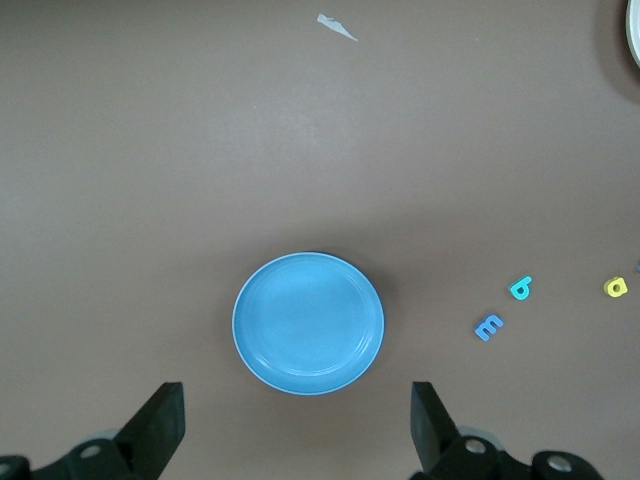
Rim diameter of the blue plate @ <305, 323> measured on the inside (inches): 7 in
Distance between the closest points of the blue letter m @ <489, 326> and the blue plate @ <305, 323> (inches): 5 in
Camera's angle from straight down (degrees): 10°
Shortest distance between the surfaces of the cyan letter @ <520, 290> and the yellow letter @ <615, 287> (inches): 4 in
